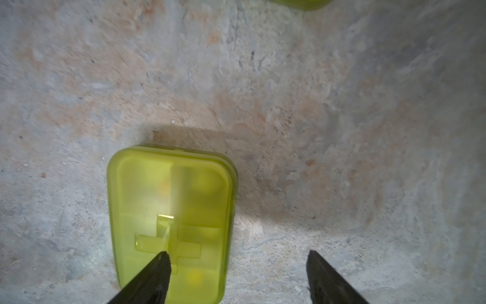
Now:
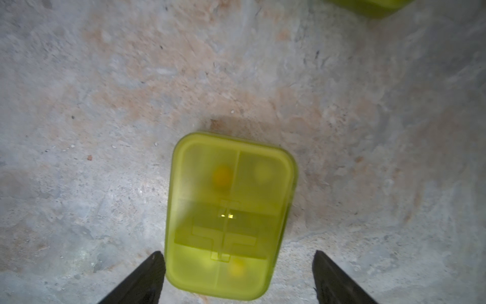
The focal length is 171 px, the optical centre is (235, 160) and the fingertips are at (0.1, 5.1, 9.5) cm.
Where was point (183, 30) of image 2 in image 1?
[111, 42]
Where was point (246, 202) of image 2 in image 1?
[189, 214]
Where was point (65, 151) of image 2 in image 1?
[20, 170]
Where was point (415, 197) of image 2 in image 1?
[376, 198]
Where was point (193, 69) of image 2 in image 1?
[127, 81]
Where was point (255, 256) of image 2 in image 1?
[206, 265]
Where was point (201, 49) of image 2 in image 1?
[132, 59]
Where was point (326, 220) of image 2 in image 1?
[283, 225]
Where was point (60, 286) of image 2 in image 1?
[38, 295]
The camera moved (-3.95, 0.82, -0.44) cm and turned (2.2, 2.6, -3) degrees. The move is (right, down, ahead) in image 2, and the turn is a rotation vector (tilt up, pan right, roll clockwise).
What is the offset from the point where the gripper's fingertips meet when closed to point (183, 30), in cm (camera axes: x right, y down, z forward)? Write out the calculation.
In image 1: (111, 42)
Lens distortion: small
Without the rotation = (111, 42) rotated by (-2.2, -2.6, 3) degrees = (109, 41)
Shift in x = 109 - 183 = -74 px
Pixels from centre = 109 - 235 = -126 px
Depth = (focal length * move right - pixels from centre * move ahead) / shift = (171 * (-3.95) - (-126) * (-0.44)) / (-74) = (-675.45 - 55.44) / (-74) = -730.89 / (-74) = 9.9 cm
Right of the camera ~ -3.0 cm
Down from the camera ~ -7.0 cm
Offset = (right, down, depth) - fingertips = (-3.0, -7.0, 9.9) - (0.1, 5.1, 9.5) = (-3.1, -12.1, 0.4) cm
If I closed now, would that point be between the fingertips? no
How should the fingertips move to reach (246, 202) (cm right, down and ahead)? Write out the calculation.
In image 1: (189, 214)
Lens distortion: small
Without the rotation = (189, 214) rotated by (-2.2, -2.6, 3) degrees = (177, 219)
Shift in x = 177 - 246 = -69 px
Pixels from centre = 177 - 235 = -58 px
Depth = (focal length * move right - pixels from centre * move ahead) / shift = (171 * (-3.95) - (-58) * (-0.44)) / (-69) = (-675.45 - 25.52) / (-69) = -700.97 / (-69) = 10.2 cm
Right of the camera ~ 0.6 cm
Down from the camera ~ 2.3 cm
Offset = (right, down, depth) - fingertips = (0.6, 2.3, 10.2) - (0.1, 5.1, 9.5) = (0.5, -2.8, 0.7) cm
If I closed now, would that point be between the fingertips? no
